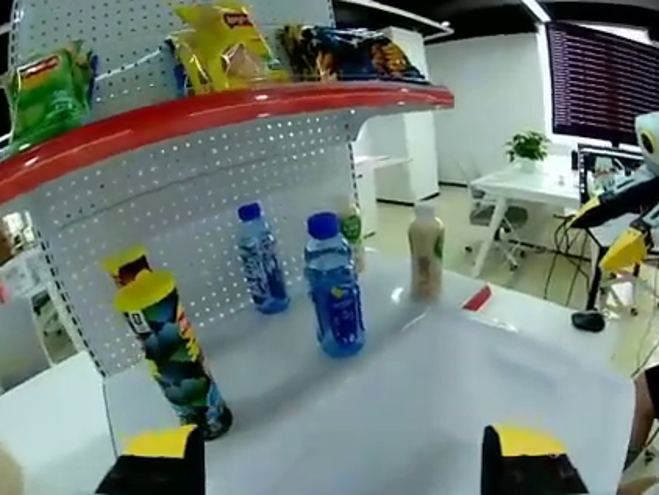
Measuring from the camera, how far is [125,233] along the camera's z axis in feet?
1.650

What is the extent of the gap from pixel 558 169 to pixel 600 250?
79.37 inches

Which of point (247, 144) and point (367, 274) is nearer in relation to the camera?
point (247, 144)

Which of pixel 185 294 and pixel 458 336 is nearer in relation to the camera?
pixel 458 336

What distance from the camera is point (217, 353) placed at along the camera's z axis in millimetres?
521

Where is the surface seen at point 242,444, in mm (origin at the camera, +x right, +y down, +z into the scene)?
(-108, 236, 339)

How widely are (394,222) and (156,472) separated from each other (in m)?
4.011

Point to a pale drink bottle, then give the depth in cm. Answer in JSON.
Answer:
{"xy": [425, 253], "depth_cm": 54.5}

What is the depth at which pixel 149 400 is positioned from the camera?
42.2 centimetres

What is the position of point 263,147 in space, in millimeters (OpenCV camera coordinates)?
(-135, -205, 642)

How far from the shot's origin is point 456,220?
3.594 meters

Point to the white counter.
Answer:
(453, 409)

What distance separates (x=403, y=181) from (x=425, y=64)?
7.018 feet

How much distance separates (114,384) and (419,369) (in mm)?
518

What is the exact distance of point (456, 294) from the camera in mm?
583

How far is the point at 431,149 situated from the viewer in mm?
4461

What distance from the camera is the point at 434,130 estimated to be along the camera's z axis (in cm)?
488.1

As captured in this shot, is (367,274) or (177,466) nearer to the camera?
(177,466)

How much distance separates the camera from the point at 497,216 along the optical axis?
2.177 meters
